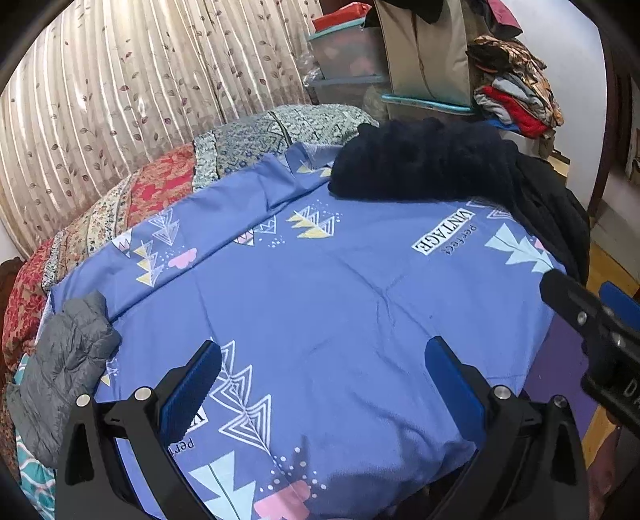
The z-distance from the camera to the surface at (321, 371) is 0.303 metres.
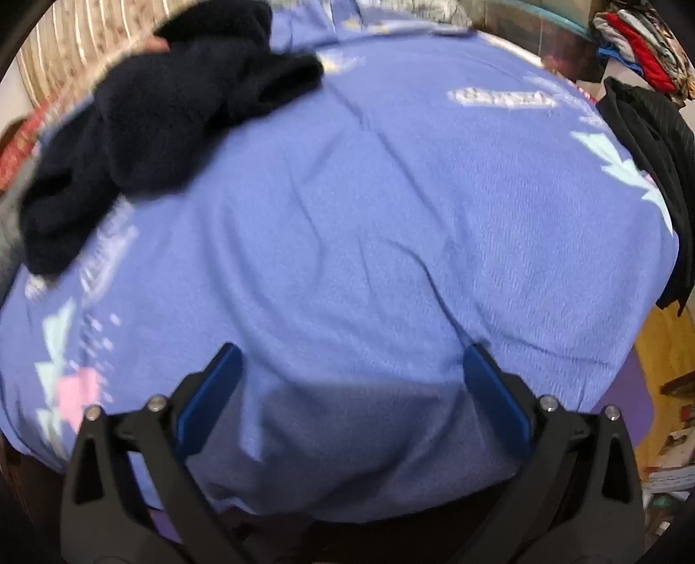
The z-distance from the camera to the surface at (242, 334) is 0.119 metres.
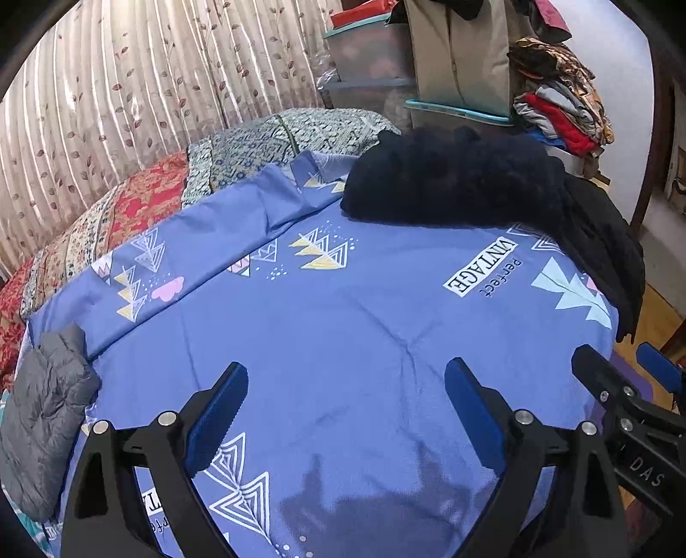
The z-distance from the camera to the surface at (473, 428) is 0.079 metres.
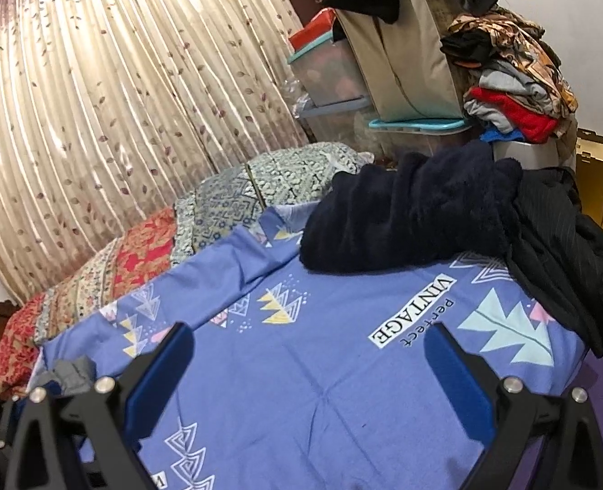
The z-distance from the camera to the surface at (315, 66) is 1.075 metres.
